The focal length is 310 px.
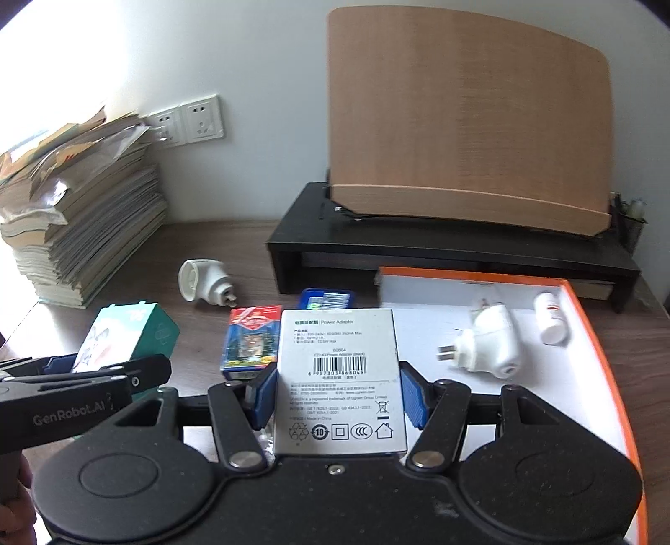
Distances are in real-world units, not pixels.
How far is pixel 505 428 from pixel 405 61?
0.378 metres

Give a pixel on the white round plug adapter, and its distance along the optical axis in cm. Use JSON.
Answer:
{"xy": [205, 281], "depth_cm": 35.9}

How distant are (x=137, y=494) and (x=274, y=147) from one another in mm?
534

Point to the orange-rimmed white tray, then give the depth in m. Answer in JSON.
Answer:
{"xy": [560, 381], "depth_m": 0.250}

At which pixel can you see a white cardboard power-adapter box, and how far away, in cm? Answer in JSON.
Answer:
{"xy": [339, 377], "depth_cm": 12.6}

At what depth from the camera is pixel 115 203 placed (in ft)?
1.443

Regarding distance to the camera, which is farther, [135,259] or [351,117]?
[135,259]

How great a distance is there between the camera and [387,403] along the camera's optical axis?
11.9 centimetres

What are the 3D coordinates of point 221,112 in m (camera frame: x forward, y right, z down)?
(0.453, -0.201, -0.315)

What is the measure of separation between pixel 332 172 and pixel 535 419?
348 millimetres

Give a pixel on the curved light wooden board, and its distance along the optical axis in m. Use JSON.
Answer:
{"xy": [469, 125], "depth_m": 0.304}

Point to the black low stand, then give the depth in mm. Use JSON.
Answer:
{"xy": [419, 255], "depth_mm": 321}

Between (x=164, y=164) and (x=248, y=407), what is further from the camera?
(x=164, y=164)

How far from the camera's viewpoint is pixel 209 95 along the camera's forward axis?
43.5cm

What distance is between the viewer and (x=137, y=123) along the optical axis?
0.441 m

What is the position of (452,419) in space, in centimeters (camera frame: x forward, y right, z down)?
(7.1, 3.0, 3.2)

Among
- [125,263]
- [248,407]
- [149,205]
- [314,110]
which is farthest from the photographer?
[149,205]

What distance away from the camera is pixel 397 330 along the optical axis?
328 mm

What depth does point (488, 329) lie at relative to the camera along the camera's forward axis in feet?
0.842

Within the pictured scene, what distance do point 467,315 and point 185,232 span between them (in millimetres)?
527

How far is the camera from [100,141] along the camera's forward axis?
1.171 ft

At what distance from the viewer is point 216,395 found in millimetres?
86
